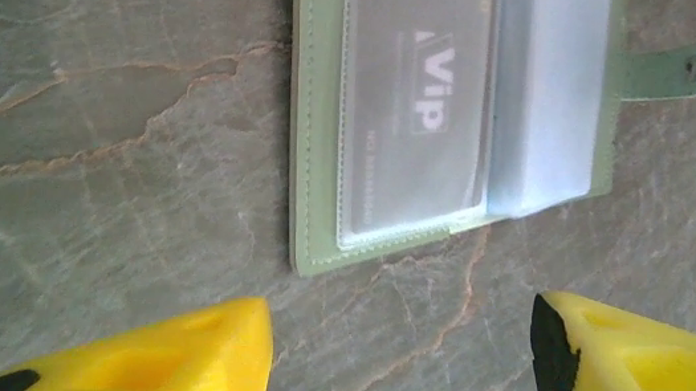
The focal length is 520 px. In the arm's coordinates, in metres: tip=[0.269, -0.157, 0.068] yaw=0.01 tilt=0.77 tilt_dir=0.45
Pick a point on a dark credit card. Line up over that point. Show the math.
Dark credit card: at (420, 80)
Going straight down, the gripper lands at: (260, 237)
Offset right in the picture ≈ 0.047 m
Offset up in the picture ≈ 0.040 m
Picture right, in the arm's axes = (cos(yaw), sin(yaw)) = (cos(0.01), sin(0.01)) = (1.000, 0.010)
Picture up, in the arm's axes = (-sin(yaw), cos(yaw)) = (-0.010, 1.000)
Move = offset right * picture right + offset up * picture up = 0.047 * (1.000, 0.010) + 0.040 * (-0.010, 1.000) = (0.047, 0.040) m
New position = tip + move = (0.269, -0.157) + (0.047, 0.040) = (0.316, -0.117) m
Distance to move = sqrt(0.047^2 + 0.040^2) = 0.062 m
Already lined up (within 0.02 m)? 0.062 >= 0.02, so no
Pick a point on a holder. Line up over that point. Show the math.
Holder: at (308, 73)
Going straight down, the gripper lands at: (260, 237)
Offset right in the picture ≈ 0.012 m
Offset up in the picture ≈ 0.043 m
Picture right, in the arm's axes = (cos(yaw), sin(yaw)) = (cos(0.01), sin(0.01)) = (1.000, 0.010)
Picture up, in the arm's axes = (-sin(yaw), cos(yaw)) = (-0.010, 1.000)
Move = offset right * picture right + offset up * picture up = 0.012 * (1.000, 0.010) + 0.043 * (-0.010, 1.000) = (0.012, 0.043) m
New position = tip + move = (0.269, -0.157) + (0.012, 0.043) = (0.281, -0.114) m
Distance to move = sqrt(0.012^2 + 0.043^2) = 0.045 m
Already lined up (within 0.02 m)? 0.045 >= 0.02, so no
